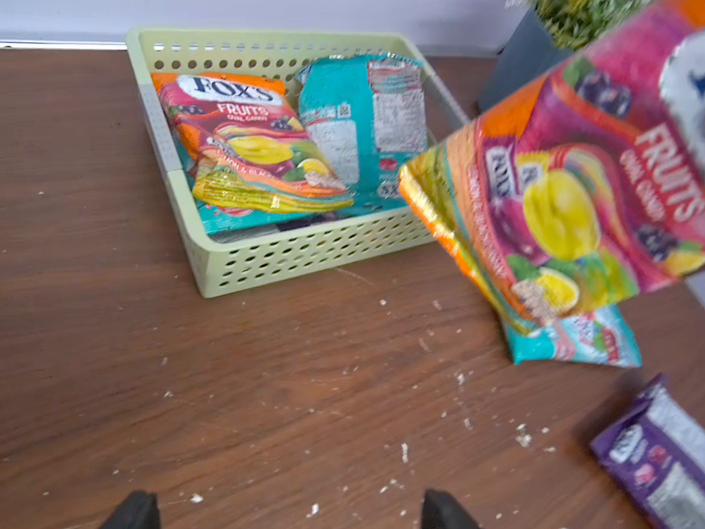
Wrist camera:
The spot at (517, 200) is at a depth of 0.261 m.
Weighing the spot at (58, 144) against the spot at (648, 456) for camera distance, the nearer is the spot at (58, 144).
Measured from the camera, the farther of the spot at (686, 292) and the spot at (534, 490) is the spot at (686, 292).
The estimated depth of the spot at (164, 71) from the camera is 0.351 m.
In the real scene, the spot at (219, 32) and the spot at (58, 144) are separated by 0.176 m, point to point.
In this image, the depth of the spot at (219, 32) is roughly 0.356 m.
